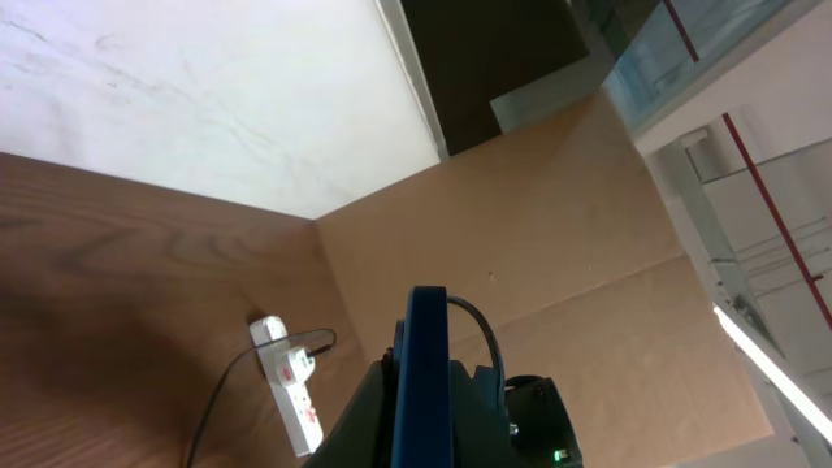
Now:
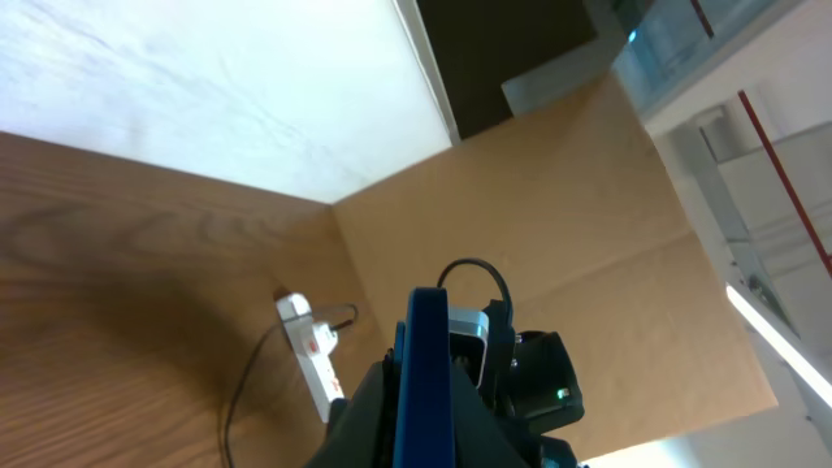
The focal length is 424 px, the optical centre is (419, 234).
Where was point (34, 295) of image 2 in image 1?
out of view
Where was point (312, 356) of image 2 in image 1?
[287, 385]
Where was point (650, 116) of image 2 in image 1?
[640, 135]
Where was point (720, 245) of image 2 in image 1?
[707, 264]
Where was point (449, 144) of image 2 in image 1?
[437, 160]
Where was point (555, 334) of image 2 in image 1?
[549, 380]
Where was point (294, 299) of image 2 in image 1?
[269, 323]
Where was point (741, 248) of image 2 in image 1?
[727, 269]
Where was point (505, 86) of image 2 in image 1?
[494, 103]
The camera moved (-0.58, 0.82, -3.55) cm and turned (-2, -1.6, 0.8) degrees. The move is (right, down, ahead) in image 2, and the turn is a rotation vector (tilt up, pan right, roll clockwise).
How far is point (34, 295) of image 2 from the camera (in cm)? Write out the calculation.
In image 1: out of view, so can't triangulate
Depth by eye ≈ 33.5 cm
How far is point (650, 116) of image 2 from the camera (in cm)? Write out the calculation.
In image 1: (640, 135)
Lens distortion: small
Without the rotation = (640, 135) rotated by (2, 1.6, -0.8) degrees = (656, 114)
Shift in x = 656 - 650 = 6 px, too small to triangulate
Depth by eye ≈ 271.9 cm
